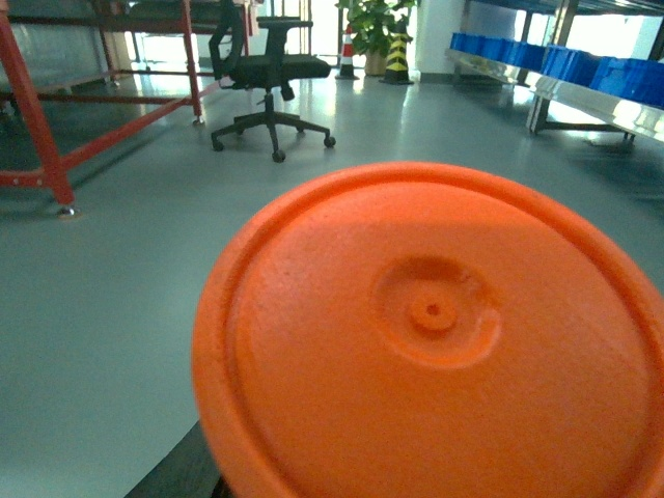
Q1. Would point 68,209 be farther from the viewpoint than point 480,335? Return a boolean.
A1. true

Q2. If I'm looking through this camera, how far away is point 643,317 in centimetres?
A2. ~7.0 cm

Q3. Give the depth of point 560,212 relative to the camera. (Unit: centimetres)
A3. ~7.6 cm

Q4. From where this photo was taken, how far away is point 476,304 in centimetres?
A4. ~7.4 cm

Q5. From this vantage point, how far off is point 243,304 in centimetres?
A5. ~7.4 cm

